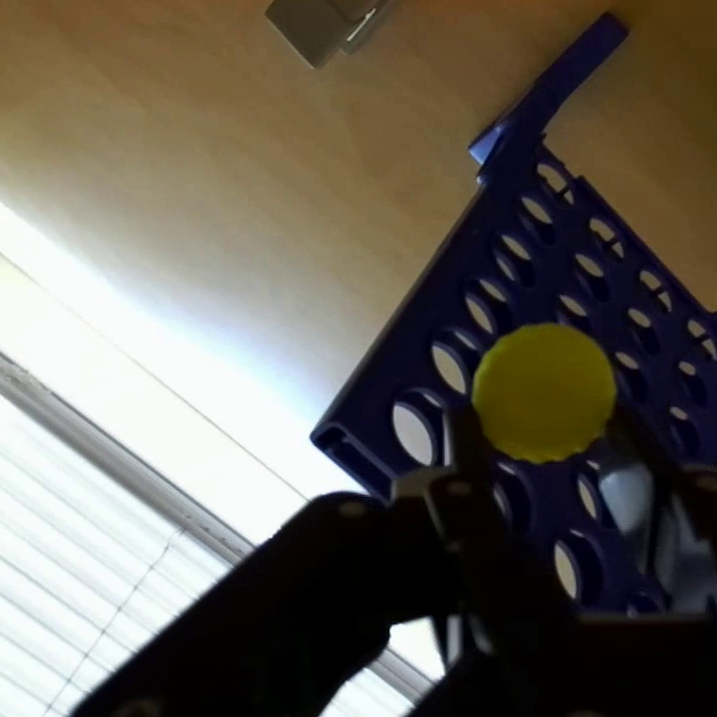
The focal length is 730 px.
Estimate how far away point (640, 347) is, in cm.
30.5
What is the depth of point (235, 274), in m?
0.560
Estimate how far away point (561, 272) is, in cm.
29.5
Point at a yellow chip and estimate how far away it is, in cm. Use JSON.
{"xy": [545, 389], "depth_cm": 15.8}
